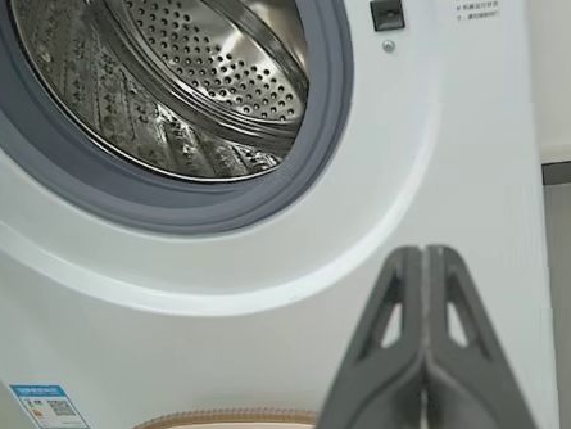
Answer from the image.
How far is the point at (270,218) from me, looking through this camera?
57.3 cm
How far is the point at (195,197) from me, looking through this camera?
61.0 cm
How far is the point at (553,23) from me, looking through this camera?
94.2 cm
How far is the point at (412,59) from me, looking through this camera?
45.6 cm
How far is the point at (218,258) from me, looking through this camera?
61.2 cm
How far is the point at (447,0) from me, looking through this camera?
41.1 cm
